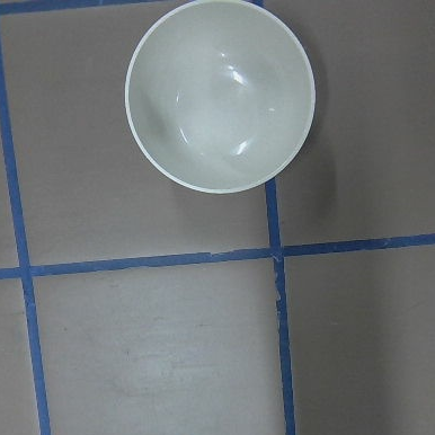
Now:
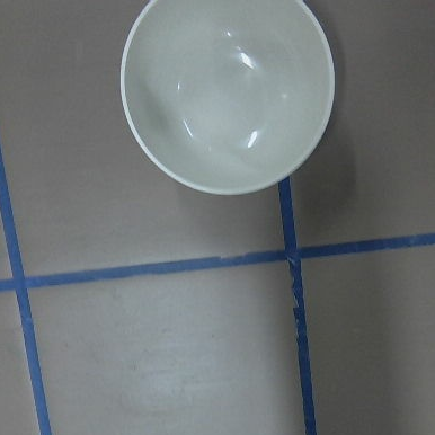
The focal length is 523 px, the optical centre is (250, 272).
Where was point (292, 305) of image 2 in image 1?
[275, 299]
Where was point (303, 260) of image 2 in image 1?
[286, 258]
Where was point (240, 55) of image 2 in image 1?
[233, 74]
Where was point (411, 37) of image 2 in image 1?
[387, 60]
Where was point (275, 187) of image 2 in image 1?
[262, 190]
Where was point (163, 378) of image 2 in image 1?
[155, 362]
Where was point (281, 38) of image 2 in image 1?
[269, 57]
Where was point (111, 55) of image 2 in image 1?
[116, 68]
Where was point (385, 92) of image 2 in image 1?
[363, 108]
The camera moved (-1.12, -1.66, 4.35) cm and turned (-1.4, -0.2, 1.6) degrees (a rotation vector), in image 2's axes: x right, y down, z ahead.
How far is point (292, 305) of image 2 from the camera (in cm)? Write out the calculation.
In image 1: (275, 299)
Lens distortion: small
Corrected for the turn = (275, 299) rotated by (1.4, 0.2, -1.6) degrees = (277, 285)
Disparity in y = 285 - 305 = -20 px
Pixels from centre = 285 - 272 = 13 px
Depth = (focal length · move down - pixels from centre · move ahead) / disparity = (523 · (-1.66) - 13 · 4.35) / (-20) = (-868.18 - 56.55) / (-20) = -924.73 / (-20) = 46.2 cm
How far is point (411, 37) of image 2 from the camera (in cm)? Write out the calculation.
In image 1: (387, 60)
Lens distortion: small
Corrected for the turn = (387, 60) rotated by (1.4, 0.2, -1.6) degrees = (384, 41)
Disparity in x = 384 - 411 = -27 px
Pixels from centre = 384 - 250 = 134 px
Depth = (focal length · move right - pixels from centre · move ahead) / disparity = (523 · (-1.12) - 134 · 4.35) / (-27) = (-585.76 - 582.9) / (-27) = -1168.66 / (-27) = 43.3 cm
